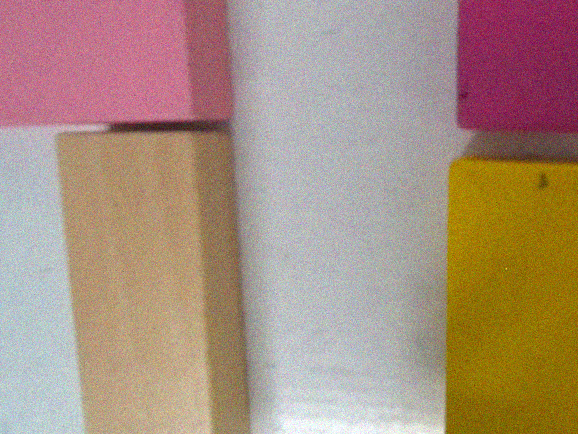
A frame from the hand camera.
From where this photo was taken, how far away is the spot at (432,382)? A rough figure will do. 13 centimeters
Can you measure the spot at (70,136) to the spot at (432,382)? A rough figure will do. 9 centimeters
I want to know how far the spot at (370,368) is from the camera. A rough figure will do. 13 centimeters
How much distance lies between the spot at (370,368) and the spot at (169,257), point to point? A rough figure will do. 5 centimeters
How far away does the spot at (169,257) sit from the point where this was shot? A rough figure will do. 13 centimeters
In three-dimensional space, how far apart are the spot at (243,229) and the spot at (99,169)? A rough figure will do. 3 centimeters
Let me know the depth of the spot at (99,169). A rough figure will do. 13 centimeters
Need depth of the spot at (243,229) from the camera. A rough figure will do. 14 centimeters
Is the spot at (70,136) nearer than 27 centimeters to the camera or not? Yes
